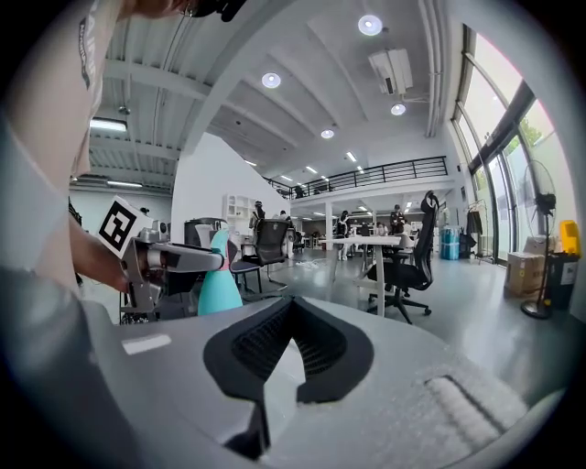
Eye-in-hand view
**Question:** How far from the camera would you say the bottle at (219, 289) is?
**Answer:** approx. 0.17 m

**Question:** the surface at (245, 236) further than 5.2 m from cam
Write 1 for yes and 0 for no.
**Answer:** 0

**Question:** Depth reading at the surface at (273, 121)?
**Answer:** approx. 5.24 m

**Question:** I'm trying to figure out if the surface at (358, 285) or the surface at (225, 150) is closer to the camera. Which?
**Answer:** the surface at (358, 285)

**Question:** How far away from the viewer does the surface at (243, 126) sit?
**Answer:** approx. 5.22 m

